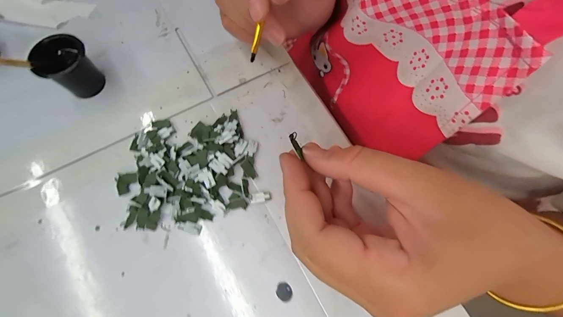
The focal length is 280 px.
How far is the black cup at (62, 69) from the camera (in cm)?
21.2
